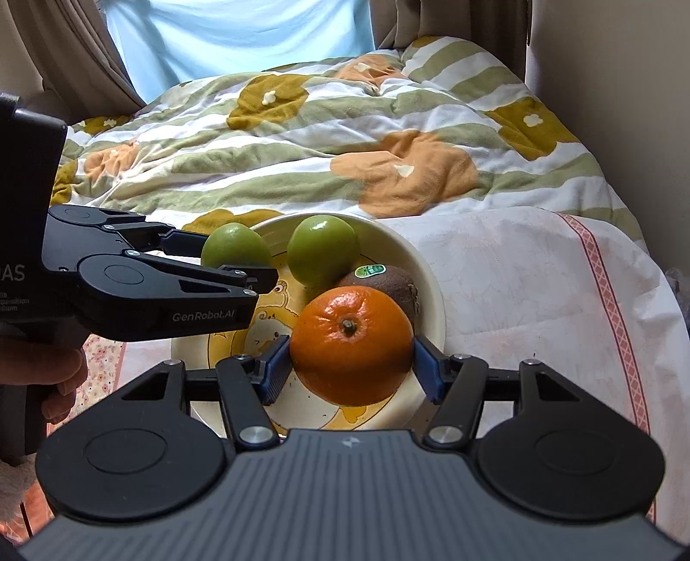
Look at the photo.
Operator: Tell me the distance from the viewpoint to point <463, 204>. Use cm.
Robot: Depth: 54.5 centimetres.
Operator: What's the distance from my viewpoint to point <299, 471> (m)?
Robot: 0.047 metres.
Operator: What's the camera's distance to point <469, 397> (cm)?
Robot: Point <469, 397> sits about 7.2 centimetres away.
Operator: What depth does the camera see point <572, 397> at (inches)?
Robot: Looks like 2.5 inches.
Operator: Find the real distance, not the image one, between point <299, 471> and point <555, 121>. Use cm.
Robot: Estimated: 84.5 centimetres.
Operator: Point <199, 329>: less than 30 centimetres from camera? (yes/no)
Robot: yes
